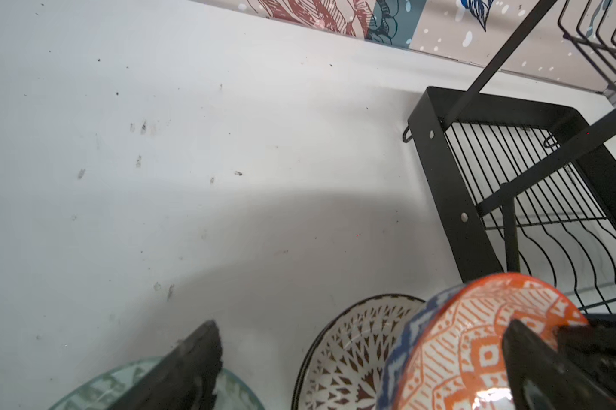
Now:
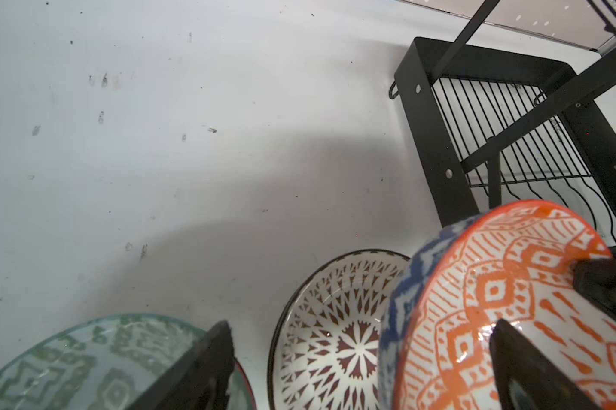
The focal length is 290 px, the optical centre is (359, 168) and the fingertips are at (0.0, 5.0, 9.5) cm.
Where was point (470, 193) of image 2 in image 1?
[486, 236]
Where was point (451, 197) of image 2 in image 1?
[467, 241]
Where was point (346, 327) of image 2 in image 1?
[366, 374]
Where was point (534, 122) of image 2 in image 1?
[547, 171]
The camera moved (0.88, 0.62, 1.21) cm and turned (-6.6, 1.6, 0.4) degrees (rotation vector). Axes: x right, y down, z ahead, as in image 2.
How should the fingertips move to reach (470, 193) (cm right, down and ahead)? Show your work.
In image 1: (486, 236)
Lens distortion: small
Without the rotation = (486, 236) rotated by (6.6, -1.6, -0.4) degrees = (474, 200)
Parallax in y = 200 − 193 = 7 px, too small to triangulate
Depth ≈ 24.3 cm
Right of the camera = (x − centre x) × depth ÷ focal length = (470 − 359) × 24.3 ÷ 290 = 9.3 cm
Down from the camera = (y − centre y) × depth ÷ focal length = (193 − 168) × 24.3 ÷ 290 = 2.1 cm
From the fingertips = (right, down, depth) − fingertips = (9.3, 2.1, 24.3) − (0.0, 5.0, 9.5) = (9.3, -2.9, 14.8) cm
Between the fingers? no
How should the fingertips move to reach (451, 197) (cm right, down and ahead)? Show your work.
In image 1: (467, 241)
Lens distortion: small
Without the rotation = (467, 241) rotated by (6.6, -1.6, -0.4) degrees = (456, 205)
Parallax in y = 205 − 197 = 8 px, too small to triangulate
Depth ≈ 26.4 cm
Right of the camera = (x − centre x) × depth ÷ focal length = (451 − 359) × 26.4 ÷ 290 = 8.4 cm
Down from the camera = (y − centre y) × depth ÷ focal length = (197 − 168) × 26.4 ÷ 290 = 2.6 cm
From the fingertips = (right, down, depth) − fingertips = (8.4, 2.6, 26.4) − (0.0, 5.0, 9.5) = (8.4, -2.4, 16.9) cm
Between the fingers? no
